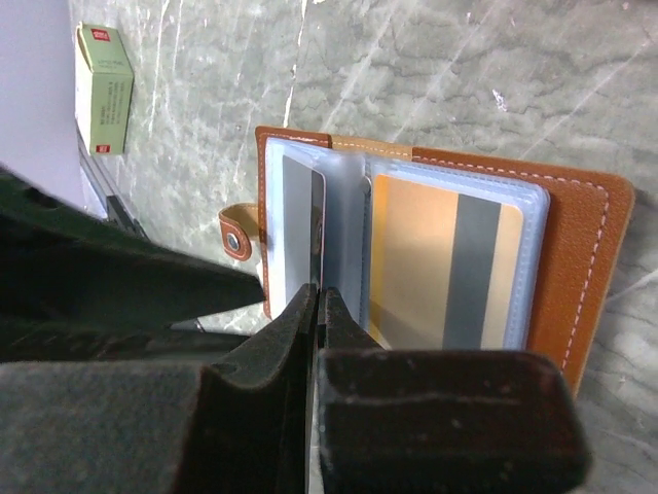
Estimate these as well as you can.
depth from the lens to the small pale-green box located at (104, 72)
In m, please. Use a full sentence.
The range from the camera to the small pale-green box located at (104, 72) is 0.332 m.
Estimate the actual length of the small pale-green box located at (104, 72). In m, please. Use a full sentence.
The actual length of the small pale-green box located at (104, 72) is close to 0.119 m.
